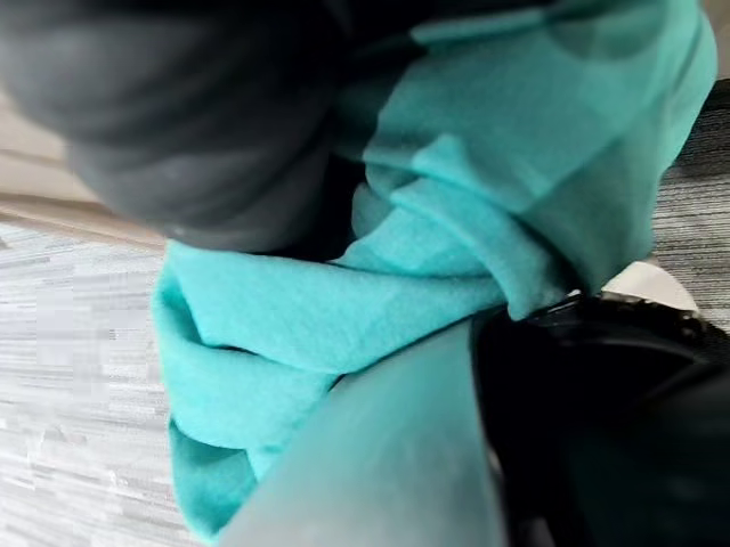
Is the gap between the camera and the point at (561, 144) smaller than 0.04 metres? Nope
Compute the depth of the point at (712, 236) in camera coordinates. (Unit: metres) It's about 0.526 metres away.
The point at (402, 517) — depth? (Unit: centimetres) The camera is 7.0 centimetres from the point at (402, 517).
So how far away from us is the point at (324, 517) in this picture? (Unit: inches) 2.9 inches from the camera.
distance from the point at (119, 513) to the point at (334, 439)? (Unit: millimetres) Straight line: 1260 millimetres.
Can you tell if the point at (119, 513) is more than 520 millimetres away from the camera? Yep
